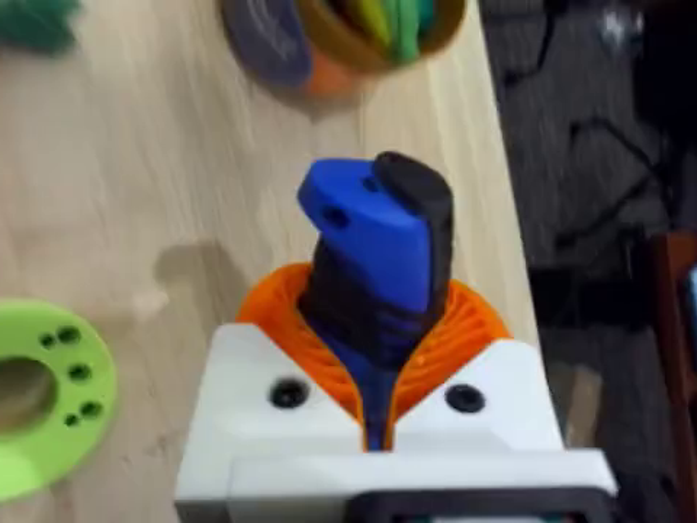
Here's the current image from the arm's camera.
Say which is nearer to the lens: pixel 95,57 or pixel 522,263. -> pixel 95,57
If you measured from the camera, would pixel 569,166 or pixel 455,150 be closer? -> pixel 455,150
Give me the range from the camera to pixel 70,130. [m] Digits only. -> 0.282
